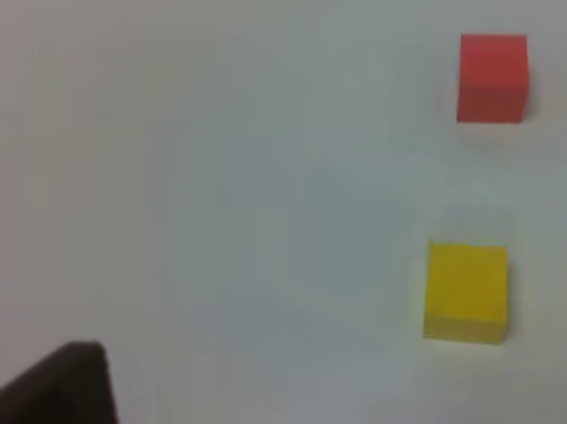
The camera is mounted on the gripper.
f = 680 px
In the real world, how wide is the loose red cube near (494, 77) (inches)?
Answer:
It measures about 1.6 inches.
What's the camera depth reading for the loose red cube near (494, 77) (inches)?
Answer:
It's about 16.0 inches away.
